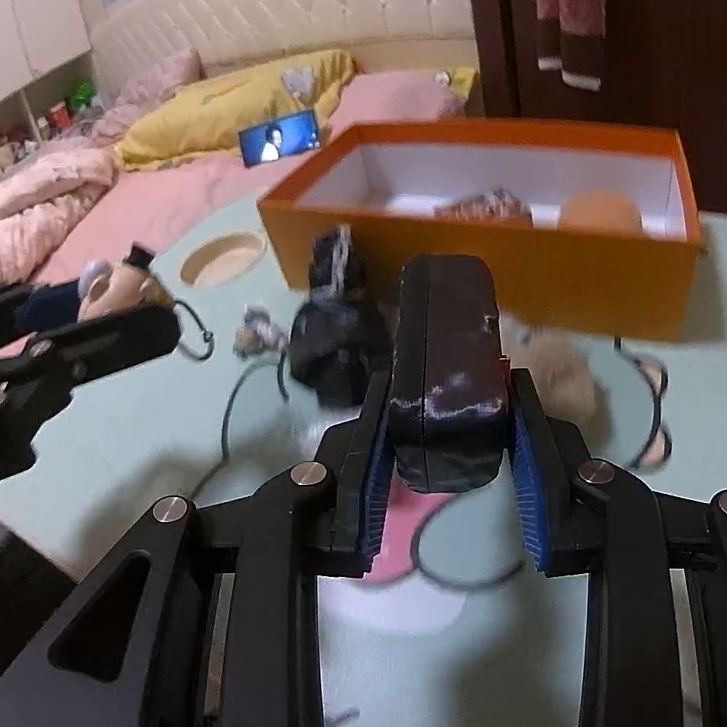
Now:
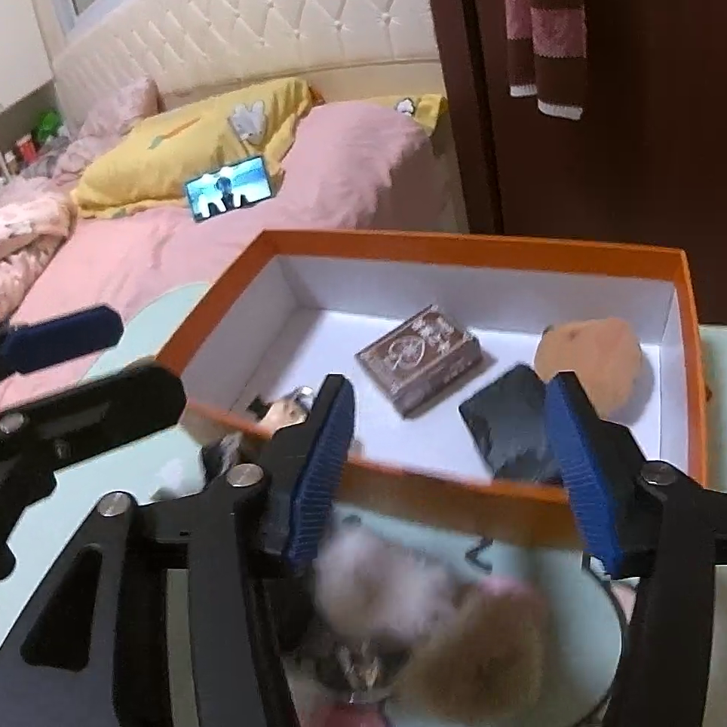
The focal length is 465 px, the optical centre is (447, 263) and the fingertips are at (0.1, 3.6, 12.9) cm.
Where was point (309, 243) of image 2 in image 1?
[389, 132]
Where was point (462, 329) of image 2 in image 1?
[521, 201]
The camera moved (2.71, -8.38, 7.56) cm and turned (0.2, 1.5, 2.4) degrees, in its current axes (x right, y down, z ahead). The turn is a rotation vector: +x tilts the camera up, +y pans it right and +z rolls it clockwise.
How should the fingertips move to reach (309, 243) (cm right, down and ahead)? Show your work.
Same point in image 1: (389, 132)
Lens distortion: small
With the camera's turn undone = (389, 132) rotated by (-0.2, -1.5, -2.4) degrees = (371, 136)
Shift in y = 136 - 243 = -107 px
Pixels from centre = 136 - 263 = -127 px
Depth = (focal length * move down - pixels from centre * move ahead) / shift = (465 * (-8.38) - (-127) * 7.56) / (-107) = (-3896.7 - (-960.12)) / (-107) = -2936.58 / (-107) = 27.4 cm
Right of the camera ~ -8.4 cm
Down from the camera ~ -1.2 cm
Offset = (right, down, depth) - fingertips = (-8.4, -1.2, 27.4) - (0.1, 3.6, 12.9) = (-8.5, -4.8, 14.5) cm
Between the fingers? no
